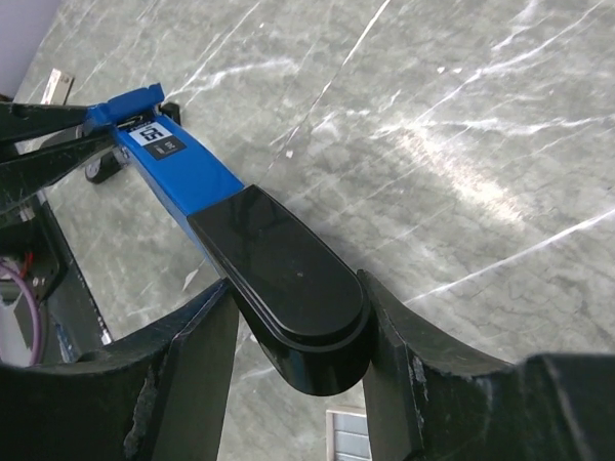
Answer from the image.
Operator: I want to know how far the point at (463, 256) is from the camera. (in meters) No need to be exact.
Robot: 0.23
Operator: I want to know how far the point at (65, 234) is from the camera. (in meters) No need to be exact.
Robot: 0.48
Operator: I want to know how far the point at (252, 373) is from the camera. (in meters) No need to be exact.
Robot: 0.30
